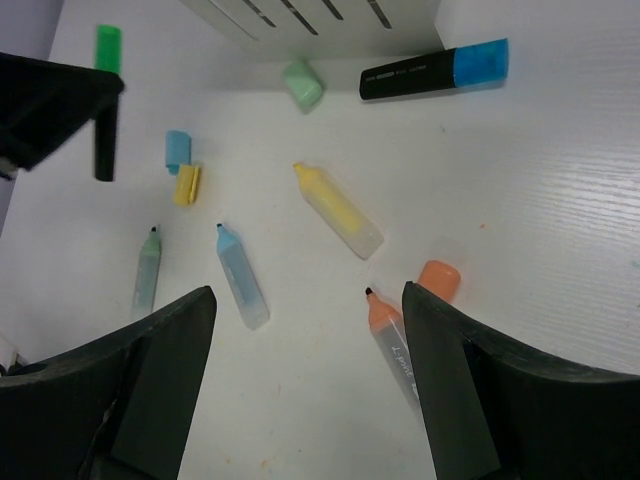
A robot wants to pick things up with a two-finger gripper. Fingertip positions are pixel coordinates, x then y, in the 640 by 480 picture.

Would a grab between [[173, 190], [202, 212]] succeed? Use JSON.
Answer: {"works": true}

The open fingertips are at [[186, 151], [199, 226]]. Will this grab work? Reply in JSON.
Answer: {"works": false, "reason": "slips"}

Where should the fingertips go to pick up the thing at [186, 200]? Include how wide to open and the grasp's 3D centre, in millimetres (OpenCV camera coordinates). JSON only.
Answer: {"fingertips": [[183, 219], [200, 155]], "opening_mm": 67, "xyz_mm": [-131, -56, 397]}

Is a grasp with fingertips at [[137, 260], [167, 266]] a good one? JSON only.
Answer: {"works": true}

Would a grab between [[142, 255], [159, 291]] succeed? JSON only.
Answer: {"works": false, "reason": "slips"}

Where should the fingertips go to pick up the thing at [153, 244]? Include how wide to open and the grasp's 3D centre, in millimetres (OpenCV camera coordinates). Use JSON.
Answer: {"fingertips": [[134, 273], [167, 276]], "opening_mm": 55, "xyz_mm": [-180, 33, 412]}

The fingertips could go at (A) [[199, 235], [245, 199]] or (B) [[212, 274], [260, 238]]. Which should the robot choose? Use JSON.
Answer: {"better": "B", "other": "slips"}

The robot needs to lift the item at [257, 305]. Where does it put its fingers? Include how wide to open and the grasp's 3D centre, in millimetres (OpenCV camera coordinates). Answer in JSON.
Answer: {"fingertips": [[217, 284], [261, 244]], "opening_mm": 60, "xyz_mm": [-74, 20, 351]}

